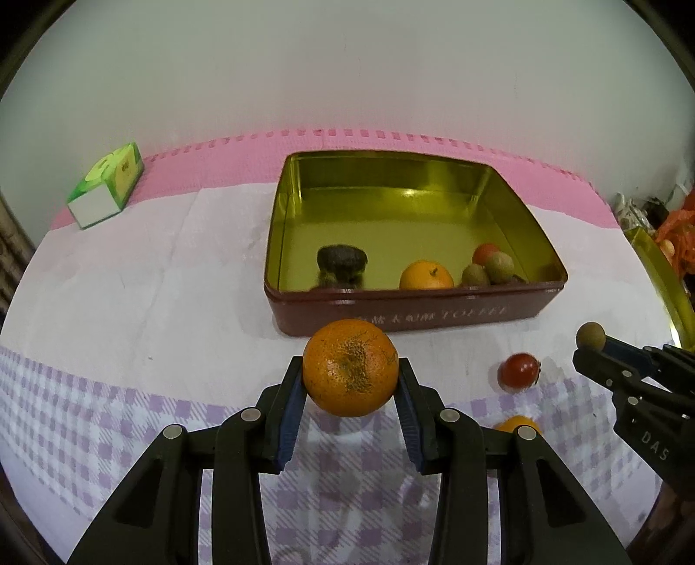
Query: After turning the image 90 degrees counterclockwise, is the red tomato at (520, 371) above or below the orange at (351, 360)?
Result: above
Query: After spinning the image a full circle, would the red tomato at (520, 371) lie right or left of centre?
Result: right
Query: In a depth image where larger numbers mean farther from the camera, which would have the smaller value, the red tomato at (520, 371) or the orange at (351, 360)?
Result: the orange
